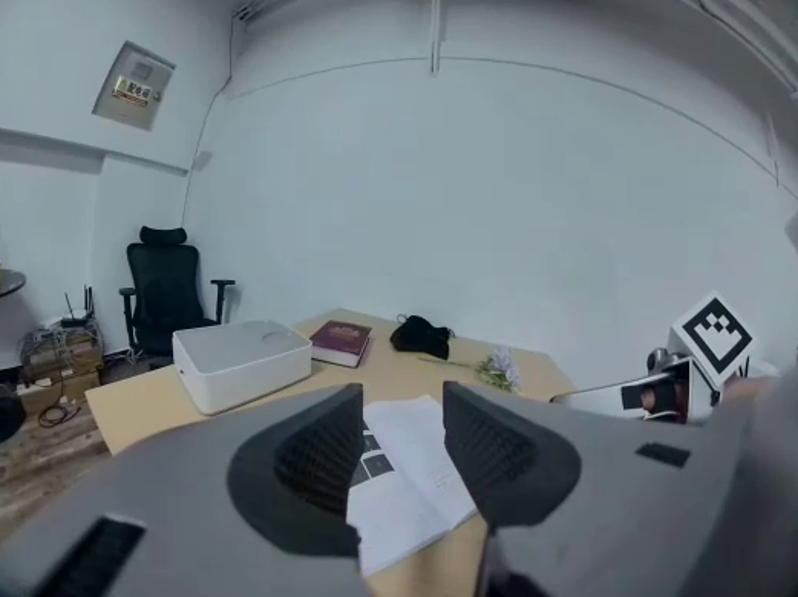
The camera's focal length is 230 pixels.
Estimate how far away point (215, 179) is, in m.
1.37
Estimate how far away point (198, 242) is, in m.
1.43
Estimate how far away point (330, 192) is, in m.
1.12
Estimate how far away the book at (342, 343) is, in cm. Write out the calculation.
Actual size ≈ 15.9 cm
Edges: (311, 336), (365, 348)
Size in pixels = √((365 − 311)² + (348 − 336)²) = 55 px
Distance = focal length × actual size ÷ size in pixels = 230 × 15.9 ÷ 55 = 66.5 cm
